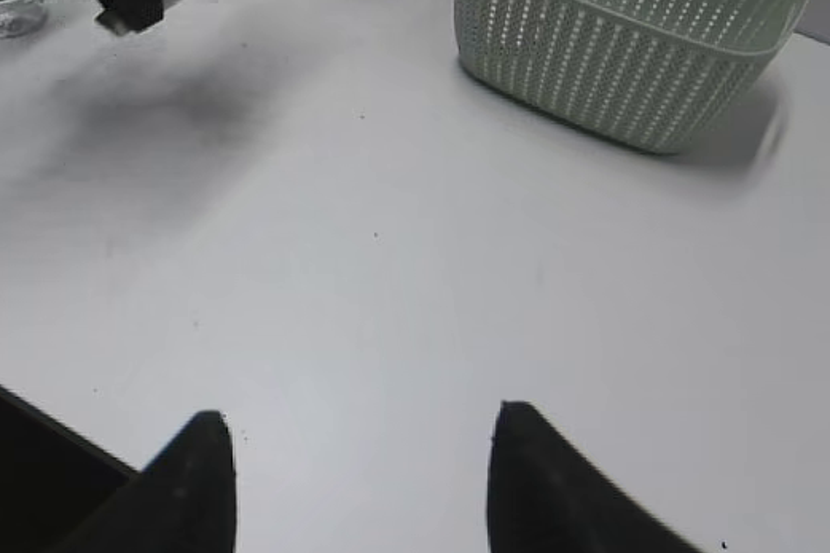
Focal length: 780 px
1. I need the distance from the fingertips to the basket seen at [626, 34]. Round it.
Roughly 0.39 metres.
